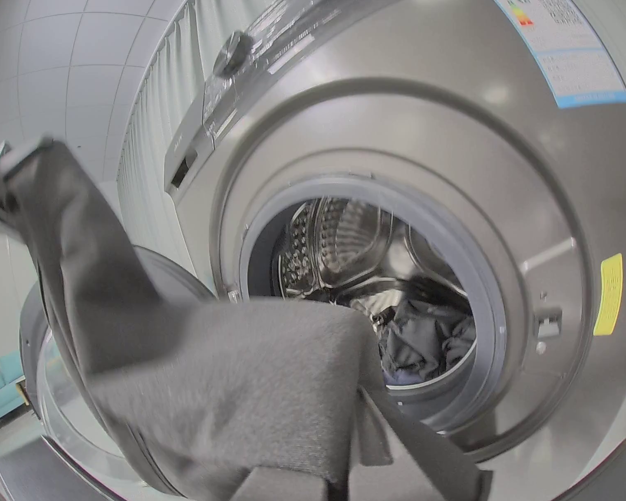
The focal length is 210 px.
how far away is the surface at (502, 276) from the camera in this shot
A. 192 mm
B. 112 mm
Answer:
B. 112 mm
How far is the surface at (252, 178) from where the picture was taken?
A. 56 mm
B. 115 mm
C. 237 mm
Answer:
C. 237 mm
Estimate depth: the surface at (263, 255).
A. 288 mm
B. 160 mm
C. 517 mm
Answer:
A. 288 mm
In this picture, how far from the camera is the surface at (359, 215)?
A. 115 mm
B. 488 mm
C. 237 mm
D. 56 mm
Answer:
B. 488 mm
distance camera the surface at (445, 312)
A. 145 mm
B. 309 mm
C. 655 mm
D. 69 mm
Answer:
B. 309 mm
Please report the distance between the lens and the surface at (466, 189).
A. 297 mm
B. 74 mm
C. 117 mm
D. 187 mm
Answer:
C. 117 mm
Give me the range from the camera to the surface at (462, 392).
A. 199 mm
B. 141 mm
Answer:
B. 141 mm
